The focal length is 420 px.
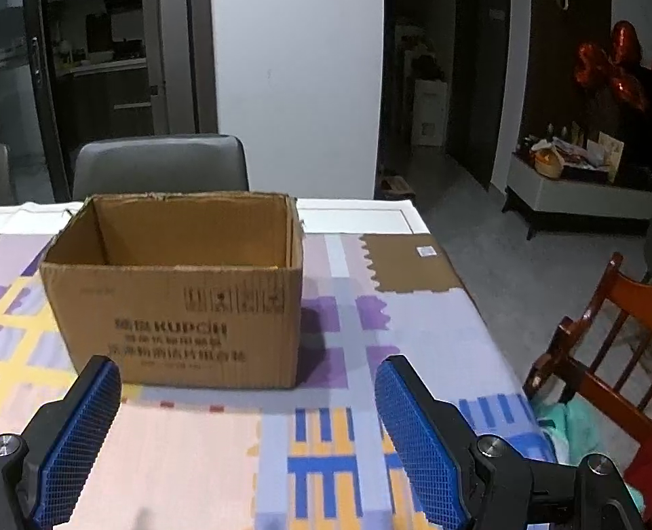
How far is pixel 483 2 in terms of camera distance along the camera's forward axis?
2.496m

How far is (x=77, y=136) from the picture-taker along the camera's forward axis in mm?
3112

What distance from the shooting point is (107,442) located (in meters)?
0.326

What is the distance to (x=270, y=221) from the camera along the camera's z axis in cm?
45.6

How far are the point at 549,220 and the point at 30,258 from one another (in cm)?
258.1

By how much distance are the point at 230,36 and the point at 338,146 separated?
56.1 centimetres

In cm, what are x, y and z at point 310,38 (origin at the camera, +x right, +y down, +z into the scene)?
(-2.7, -76.8, 128.2)

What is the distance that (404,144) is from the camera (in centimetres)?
353.0

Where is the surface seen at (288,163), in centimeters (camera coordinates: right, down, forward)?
(-13.4, -37.9, 153.1)

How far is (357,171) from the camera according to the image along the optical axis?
1.578m

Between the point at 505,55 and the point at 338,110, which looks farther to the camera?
the point at 505,55

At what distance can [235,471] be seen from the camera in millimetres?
327

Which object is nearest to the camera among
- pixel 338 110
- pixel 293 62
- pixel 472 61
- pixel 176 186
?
pixel 176 186

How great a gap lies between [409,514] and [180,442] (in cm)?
21.4

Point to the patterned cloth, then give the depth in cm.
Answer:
(344,430), 37.4 cm

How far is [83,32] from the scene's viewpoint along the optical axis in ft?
9.604

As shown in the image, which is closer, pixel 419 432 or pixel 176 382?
pixel 419 432

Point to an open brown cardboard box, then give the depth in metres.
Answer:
(178, 305), 0.330 metres

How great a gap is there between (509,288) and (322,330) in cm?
162.6
